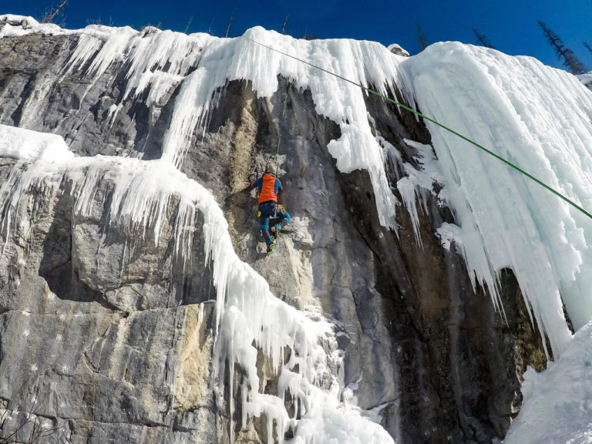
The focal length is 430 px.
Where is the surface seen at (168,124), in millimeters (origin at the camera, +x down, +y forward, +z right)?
(-1563, 6926, -2045)

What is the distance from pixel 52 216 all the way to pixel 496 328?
19.0 feet

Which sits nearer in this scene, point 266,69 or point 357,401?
point 357,401

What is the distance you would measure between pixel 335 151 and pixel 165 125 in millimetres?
2772

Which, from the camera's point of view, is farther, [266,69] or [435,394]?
[266,69]

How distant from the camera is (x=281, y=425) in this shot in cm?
462

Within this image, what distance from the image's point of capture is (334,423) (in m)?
4.65

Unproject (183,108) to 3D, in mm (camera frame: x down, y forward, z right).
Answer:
(-1834, 6969, -1809)

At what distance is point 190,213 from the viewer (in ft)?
17.0

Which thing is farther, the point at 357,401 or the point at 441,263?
the point at 441,263

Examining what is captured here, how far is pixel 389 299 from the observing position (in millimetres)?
6004

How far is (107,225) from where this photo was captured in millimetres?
5000

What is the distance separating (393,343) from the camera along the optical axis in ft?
18.9

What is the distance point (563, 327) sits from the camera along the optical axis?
16.7ft

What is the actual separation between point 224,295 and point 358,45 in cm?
586

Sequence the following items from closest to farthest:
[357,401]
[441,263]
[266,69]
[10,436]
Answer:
[10,436]
[357,401]
[441,263]
[266,69]

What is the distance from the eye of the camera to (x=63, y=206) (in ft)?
16.8

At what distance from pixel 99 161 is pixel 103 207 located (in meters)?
0.71

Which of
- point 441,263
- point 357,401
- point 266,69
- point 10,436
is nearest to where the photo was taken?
point 10,436

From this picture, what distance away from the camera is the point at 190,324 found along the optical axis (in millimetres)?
4672

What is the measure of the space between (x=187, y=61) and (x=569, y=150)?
648 centimetres

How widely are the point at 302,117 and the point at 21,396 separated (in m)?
5.31

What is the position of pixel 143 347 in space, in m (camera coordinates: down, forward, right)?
(1.31, 4.53, -1.60)
